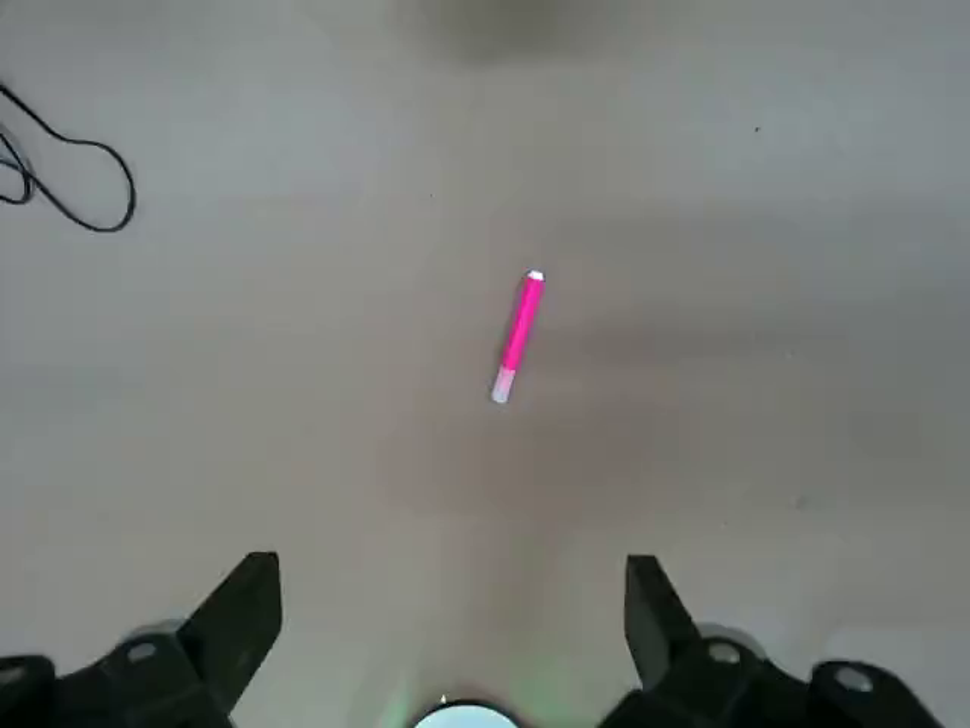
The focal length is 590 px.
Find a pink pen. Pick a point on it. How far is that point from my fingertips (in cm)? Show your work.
Where the fingertips would meet: pixel (456, 563), depth ≈ 15.6 cm
Pink pen: pixel (517, 337), depth ≈ 56.3 cm
Ahead = object depth − fingertip depth = 56.3 − 15.6 = 40.7 cm
Right of the fingertips ≈ 3.7 cm
Down from the fingertips ≈ -8.4 cm
Straight-line distance = √(ahead² + right² + down²) = √(40.7² + 3.7² + (-8.4)²) = 41.7 cm
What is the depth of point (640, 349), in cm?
58.2
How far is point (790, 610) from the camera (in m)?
0.688
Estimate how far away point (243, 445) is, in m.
0.594
